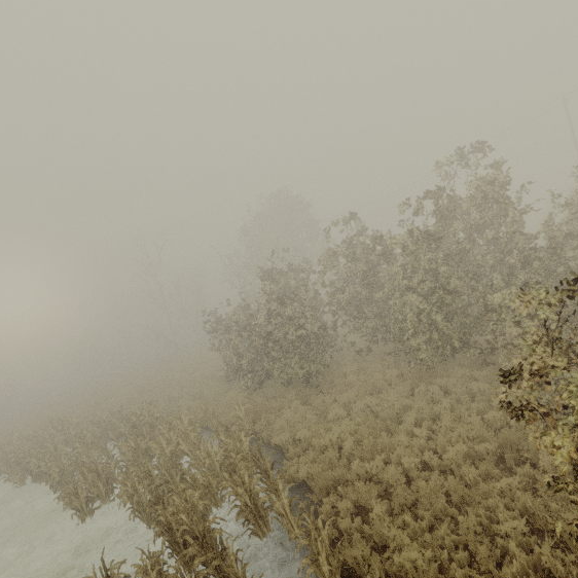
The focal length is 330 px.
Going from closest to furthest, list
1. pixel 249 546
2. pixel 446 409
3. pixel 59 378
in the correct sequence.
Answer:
pixel 249 546, pixel 446 409, pixel 59 378

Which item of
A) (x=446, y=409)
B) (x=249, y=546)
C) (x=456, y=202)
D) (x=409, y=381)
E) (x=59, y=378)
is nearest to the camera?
(x=249, y=546)

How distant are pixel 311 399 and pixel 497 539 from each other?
869 centimetres

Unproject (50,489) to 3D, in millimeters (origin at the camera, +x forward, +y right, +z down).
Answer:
(15179, -10868, 9175)

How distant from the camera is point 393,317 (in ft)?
43.8

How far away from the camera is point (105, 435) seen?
19224 mm

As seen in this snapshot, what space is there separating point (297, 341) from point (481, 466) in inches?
339

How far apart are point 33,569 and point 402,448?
12828 mm

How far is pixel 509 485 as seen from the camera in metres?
6.80

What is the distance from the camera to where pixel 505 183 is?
10925 mm

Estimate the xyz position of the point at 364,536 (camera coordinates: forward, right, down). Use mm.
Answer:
(6984, 1619, 5286)

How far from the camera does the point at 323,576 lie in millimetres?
5717

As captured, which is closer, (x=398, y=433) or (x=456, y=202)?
(x=398, y=433)

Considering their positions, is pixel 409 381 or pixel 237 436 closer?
pixel 237 436

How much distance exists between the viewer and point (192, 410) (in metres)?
17.3

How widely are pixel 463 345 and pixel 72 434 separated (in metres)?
19.4

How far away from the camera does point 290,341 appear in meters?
15.0

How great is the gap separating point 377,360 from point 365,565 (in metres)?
9.87

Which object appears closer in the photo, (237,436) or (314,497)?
(314,497)

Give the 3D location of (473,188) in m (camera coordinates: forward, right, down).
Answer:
(10.91, 6.17, -3.33)

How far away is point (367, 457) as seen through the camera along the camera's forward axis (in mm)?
8830

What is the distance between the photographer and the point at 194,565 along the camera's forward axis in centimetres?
623
